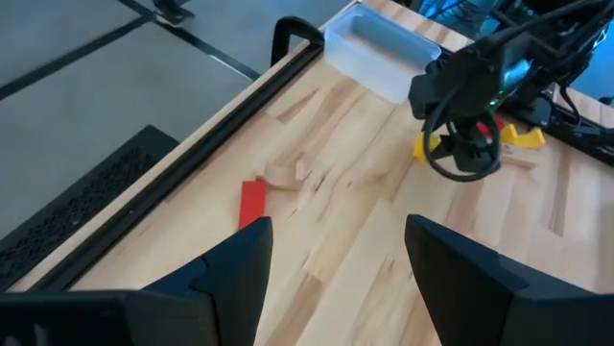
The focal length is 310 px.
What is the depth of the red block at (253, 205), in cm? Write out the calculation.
True size ≈ 3.0 cm
Endpoints: (240, 204), (264, 206)
Apparent size = √((264 - 240)² + (206 - 204)²) = 24 px
Distance = focal length · true size / apparent size = 310 · 3.0 / 24 = 38.8 cm
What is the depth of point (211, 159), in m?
0.431
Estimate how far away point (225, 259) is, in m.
0.072
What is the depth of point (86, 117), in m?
1.425
